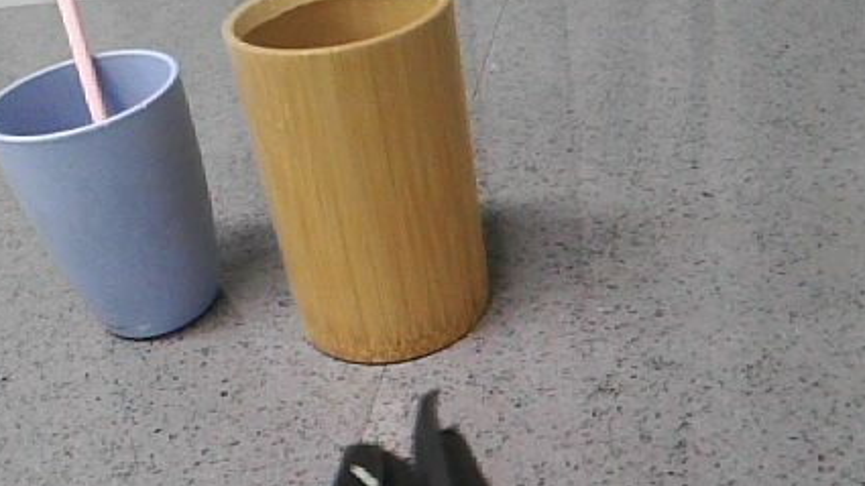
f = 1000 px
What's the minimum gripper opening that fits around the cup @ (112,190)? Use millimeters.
70 mm.
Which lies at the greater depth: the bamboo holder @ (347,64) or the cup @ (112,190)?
The cup.
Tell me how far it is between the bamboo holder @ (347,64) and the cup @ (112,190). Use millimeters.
113 mm.
